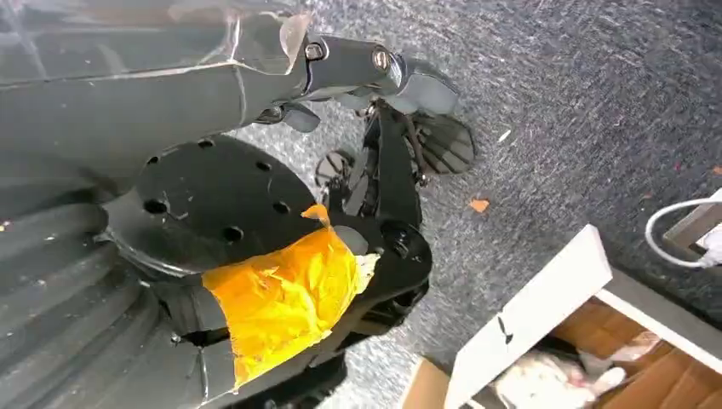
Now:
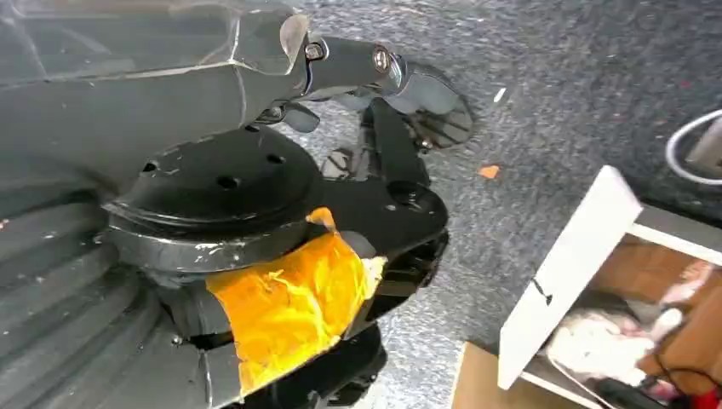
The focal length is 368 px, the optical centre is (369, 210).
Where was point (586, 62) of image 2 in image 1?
[591, 125]
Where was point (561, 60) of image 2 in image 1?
[569, 117]
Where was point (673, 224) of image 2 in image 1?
[637, 294]
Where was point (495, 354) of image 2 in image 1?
[447, 374]
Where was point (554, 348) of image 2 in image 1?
[504, 384]
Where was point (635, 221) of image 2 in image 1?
[603, 287]
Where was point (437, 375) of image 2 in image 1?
[388, 382]
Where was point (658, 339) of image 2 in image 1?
[599, 394]
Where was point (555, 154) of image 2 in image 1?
[544, 203]
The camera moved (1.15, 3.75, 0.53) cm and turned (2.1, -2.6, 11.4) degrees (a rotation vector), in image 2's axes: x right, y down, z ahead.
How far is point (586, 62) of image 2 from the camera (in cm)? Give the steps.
In image 1: (591, 125)
Lens distortion: small
Corrected for the turn = (591, 125) rotated by (-2.1, 2.6, -11.4) degrees = (591, 92)
Disparity in y = 92 - 62 = 30 px
Pixels from centre = 92 - 210 = -118 px
Depth = (focal length * move down - pixels from centre * move ahead) / disparity = (368 * 3.75 - (-118) * 0.53) / 30 = (1380 - (-62.54)) / 30 = 1442.54 / 30 = 48.1 cm
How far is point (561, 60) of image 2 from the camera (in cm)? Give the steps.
In image 1: (569, 117)
Lens distortion: small
Corrected for the turn = (569, 117) rotated by (-2.1, 2.6, -11.4) degrees = (567, 89)
Disparity in y = 89 - 60 = 29 px
Pixels from centre = 89 - 210 = -121 px
Depth = (focal length * move down - pixels from centre * move ahead) / disparity = (368 * 3.75 - (-121) * 0.53) / 29 = (1380 - (-64.13)) / 29 = 1444.13 / 29 = 49.8 cm
